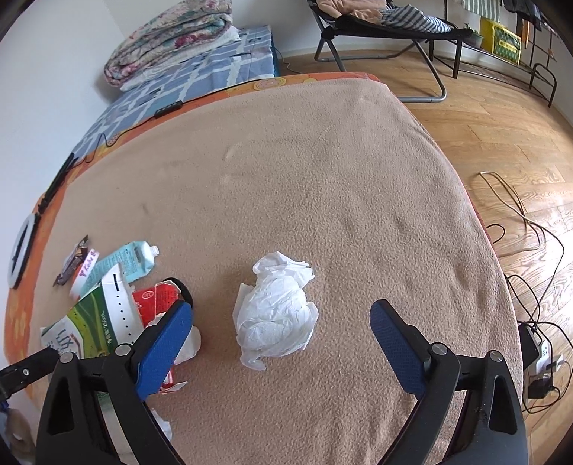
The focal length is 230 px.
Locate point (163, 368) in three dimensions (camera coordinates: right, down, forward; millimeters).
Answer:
(-51, 56, 72)

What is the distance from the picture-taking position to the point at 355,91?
0.27 meters

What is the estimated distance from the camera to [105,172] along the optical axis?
0.30 m

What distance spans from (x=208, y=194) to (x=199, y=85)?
0.46 metres

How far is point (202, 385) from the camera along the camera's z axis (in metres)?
0.13

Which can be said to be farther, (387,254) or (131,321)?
(387,254)

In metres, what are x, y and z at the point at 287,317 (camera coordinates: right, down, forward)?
(0.001, 0.048, 0.122)

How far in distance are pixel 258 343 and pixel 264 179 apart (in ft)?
0.48

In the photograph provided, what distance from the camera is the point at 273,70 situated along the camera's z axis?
0.42m

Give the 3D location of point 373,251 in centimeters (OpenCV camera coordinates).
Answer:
(6.5, 1.4, 16.1)

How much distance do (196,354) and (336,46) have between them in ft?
5.71

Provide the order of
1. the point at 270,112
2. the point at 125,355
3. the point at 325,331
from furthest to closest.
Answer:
the point at 270,112 > the point at 325,331 > the point at 125,355

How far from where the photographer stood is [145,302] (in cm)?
13.9

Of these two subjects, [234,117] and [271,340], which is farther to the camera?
[234,117]

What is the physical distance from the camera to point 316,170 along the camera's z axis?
0.21m

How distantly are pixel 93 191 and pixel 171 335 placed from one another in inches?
14.17

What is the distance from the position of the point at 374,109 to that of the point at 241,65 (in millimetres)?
451

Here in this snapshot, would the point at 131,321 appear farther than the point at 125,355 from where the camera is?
Yes

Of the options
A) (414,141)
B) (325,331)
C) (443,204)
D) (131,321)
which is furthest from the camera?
(414,141)

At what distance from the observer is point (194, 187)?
0.739 feet

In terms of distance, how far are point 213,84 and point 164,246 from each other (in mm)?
451

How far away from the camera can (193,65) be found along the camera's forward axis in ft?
2.15

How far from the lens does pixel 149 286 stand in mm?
176
